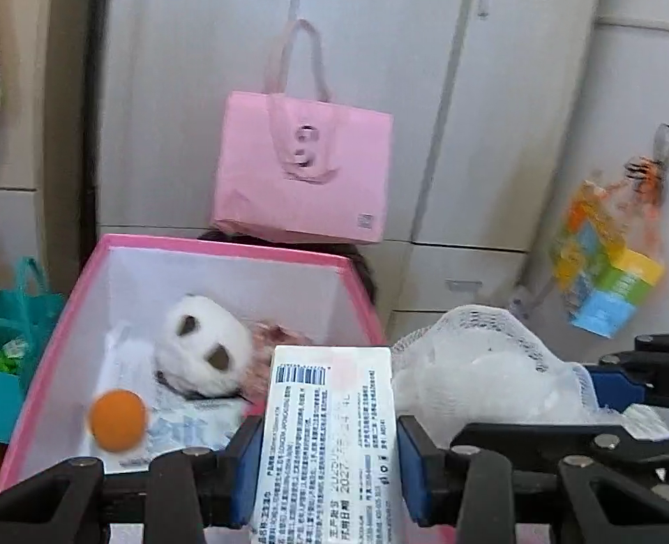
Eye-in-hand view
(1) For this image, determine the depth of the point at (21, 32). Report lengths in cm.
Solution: 87.1 cm
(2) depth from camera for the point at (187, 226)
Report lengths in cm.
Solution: 106.0 cm
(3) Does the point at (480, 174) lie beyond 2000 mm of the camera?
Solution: Nope
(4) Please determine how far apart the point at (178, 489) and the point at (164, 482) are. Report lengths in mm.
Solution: 4 mm
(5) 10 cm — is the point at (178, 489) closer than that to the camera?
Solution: Yep
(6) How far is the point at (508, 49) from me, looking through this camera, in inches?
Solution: 40.9 in
